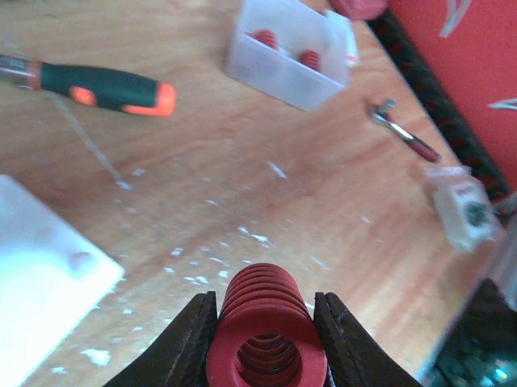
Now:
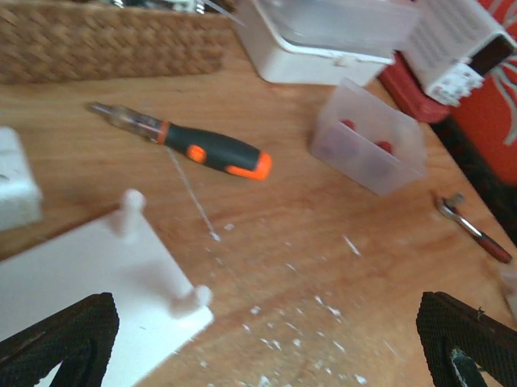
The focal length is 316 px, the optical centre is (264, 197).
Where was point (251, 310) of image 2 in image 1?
[172, 253]
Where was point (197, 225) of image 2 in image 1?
[101, 176]
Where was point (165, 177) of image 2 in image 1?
[53, 129]
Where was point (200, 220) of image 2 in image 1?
[103, 171]
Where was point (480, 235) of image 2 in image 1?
[411, 138]
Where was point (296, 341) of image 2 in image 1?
[222, 273]
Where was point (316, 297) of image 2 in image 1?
[241, 227]
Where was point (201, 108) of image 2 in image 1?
[86, 36]
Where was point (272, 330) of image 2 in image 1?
[197, 267]
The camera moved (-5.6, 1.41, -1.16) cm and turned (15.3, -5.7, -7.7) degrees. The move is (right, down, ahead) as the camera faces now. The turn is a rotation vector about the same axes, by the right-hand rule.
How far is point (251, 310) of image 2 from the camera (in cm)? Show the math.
Same point in image 1: (172, 253)
Lens distortion: small
Corrected for the turn = (172, 253) rotated by (-15.3, 5.7, 7.7) degrees = (186, 332)
Shift in x = 186 - 251 = -65 px
Pixels from centre = 186 - 264 = -78 px
Depth = (focal length * move right - pixels from centre * move ahead) / shift = (316 * (-5.6) - (-78) * (-1.16)) / (-65) = (-1769.6 - 90.48) / (-65) = -1860.08 / (-65) = 28.6 cm
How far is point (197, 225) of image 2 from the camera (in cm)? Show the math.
Same point in image 1: (101, 176)
Lens distortion: small
Corrected for the turn = (101, 176) rotated by (-15.3, 5.7, 7.7) degrees = (136, 241)
Shift in x = 136 - 197 = -61 px
Pixels from centre = 136 - 264 = -128 px
Depth = (focal length * move right - pixels from centre * move ahead) / shift = (316 * (-5.6) - (-128) * (-1.16)) / (-61) = (-1769.6 - 148.48) / (-61) = -1918.08 / (-61) = 31.4 cm
